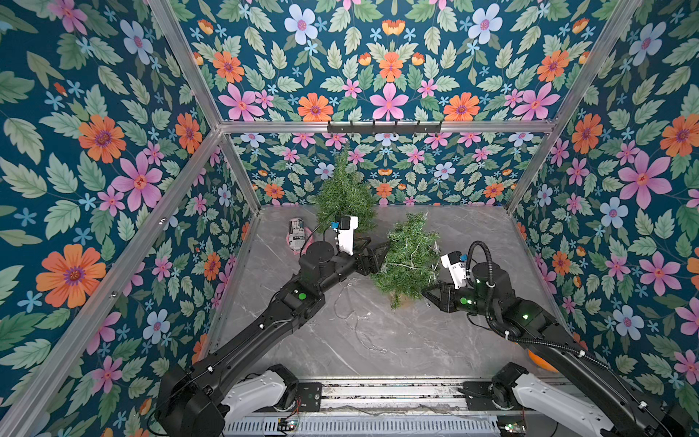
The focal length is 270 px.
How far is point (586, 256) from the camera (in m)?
0.854
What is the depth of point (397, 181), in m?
1.160
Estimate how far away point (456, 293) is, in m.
0.638
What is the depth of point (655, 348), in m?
0.648
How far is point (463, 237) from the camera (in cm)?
112.2
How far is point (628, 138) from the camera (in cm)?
70.3
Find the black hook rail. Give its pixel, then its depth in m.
(395, 128), 0.933 m
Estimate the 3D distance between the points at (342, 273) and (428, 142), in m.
0.667
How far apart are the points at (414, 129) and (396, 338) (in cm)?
71.4
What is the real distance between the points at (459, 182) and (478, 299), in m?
0.690
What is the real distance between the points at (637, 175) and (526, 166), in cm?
43.4
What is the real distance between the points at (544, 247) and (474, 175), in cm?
39.4
